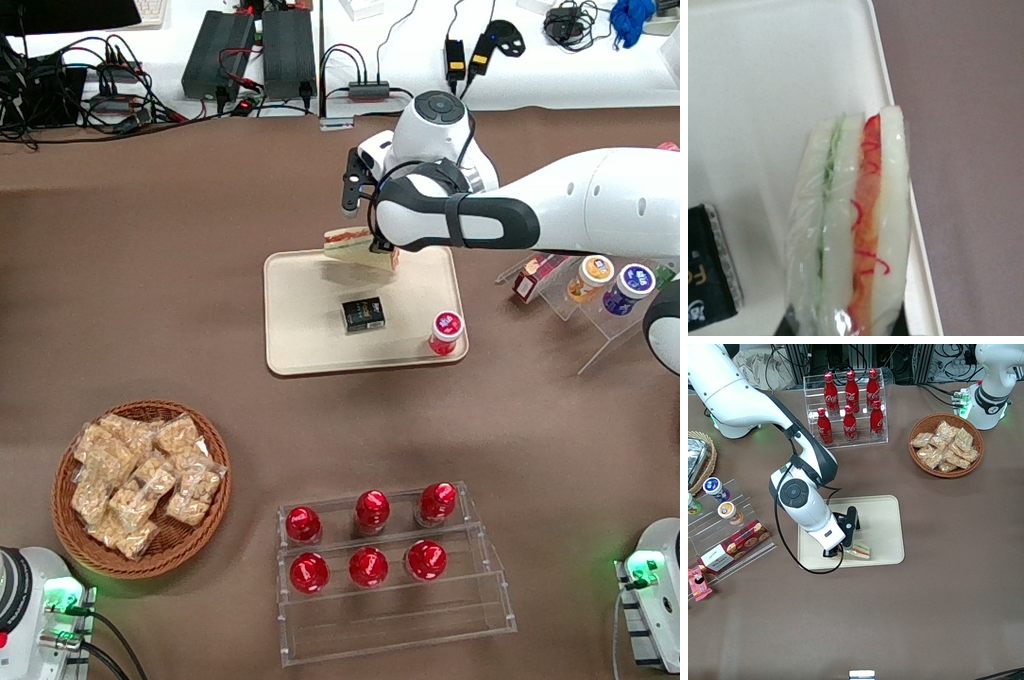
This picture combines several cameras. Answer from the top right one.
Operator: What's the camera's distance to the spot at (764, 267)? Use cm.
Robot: 25.4 cm.
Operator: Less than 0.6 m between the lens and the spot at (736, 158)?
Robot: Yes.
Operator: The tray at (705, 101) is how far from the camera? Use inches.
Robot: It's 10.5 in away.
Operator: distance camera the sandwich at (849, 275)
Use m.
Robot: About 0.132 m from the camera.
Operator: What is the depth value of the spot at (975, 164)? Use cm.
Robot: Estimated at 26.6 cm.
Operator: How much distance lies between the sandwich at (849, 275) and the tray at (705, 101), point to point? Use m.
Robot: Close to 0.191 m.
